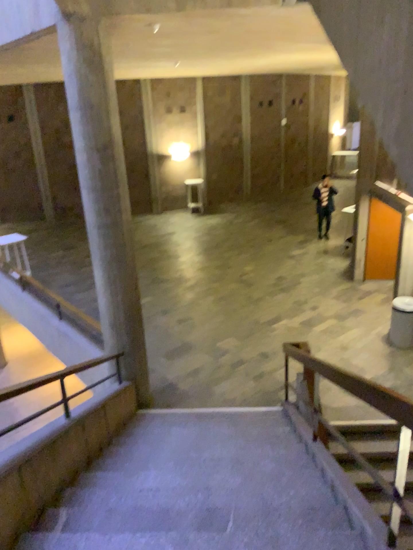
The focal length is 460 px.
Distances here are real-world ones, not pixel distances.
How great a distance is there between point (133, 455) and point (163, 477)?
0.57 metres

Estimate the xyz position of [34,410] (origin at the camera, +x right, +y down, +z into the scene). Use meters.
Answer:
(-1.18, 0.97, 3.15)

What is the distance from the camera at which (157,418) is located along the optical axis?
4969mm

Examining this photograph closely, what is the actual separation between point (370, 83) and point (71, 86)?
3.14 metres

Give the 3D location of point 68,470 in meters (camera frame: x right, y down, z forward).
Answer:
(-1.01, 1.50, 3.39)

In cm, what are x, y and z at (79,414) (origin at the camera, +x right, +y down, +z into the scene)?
(-101, 117, 366)

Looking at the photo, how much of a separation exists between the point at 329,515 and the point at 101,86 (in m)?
4.49

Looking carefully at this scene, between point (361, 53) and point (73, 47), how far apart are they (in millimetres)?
2999

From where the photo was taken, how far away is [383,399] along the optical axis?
2.25 m

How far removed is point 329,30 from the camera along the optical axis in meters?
3.89

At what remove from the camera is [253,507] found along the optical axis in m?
2.85

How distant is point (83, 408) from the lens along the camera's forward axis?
3809 millimetres

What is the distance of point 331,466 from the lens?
10.9 feet

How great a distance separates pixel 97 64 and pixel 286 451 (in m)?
4.25

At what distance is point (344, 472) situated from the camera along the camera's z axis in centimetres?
305

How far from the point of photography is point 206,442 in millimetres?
4125

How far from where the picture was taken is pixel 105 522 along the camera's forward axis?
267 centimetres
